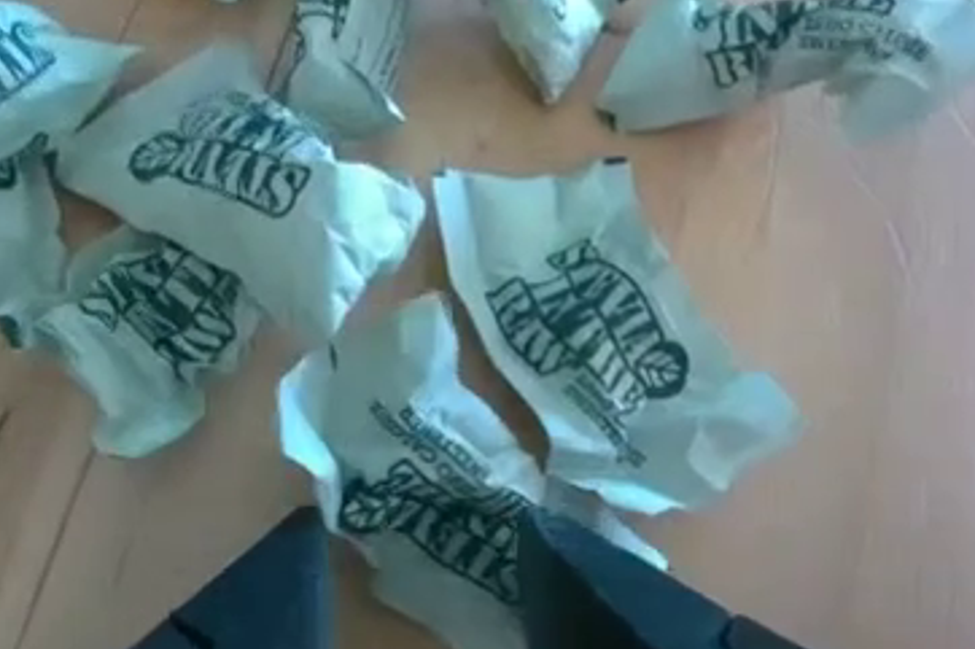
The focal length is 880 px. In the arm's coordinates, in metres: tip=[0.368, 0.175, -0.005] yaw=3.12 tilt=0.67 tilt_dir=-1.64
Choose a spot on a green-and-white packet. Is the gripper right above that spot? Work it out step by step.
Green-and-white packet: pixel (146, 324)
Going straight down, the gripper lands at: (447, 555)
Error right in the picture ≈ -0.037 m
Error up in the picture ≈ 0.027 m
Picture right, in the arm's axes = (cos(yaw), sin(yaw)) = (cos(3.12), sin(3.12)) = (-1.000, 0.022)
Picture up, in the arm's axes = (-sin(yaw), cos(yaw)) = (-0.022, -1.000)
Move = error right × picture right + error up × picture up = -0.037 × (-1.000, 0.022) + 0.027 × (-0.022, -1.000) = (0.036, -0.028) m
New position = tip + move = (0.368, 0.175) + (0.036, -0.028) = (0.404, 0.147) m
Length of the move = √(0.036² + (-0.028)²) = 0.046 m
Lined up (within 0.02 m)? 0.046 ≥ 0.02, so no
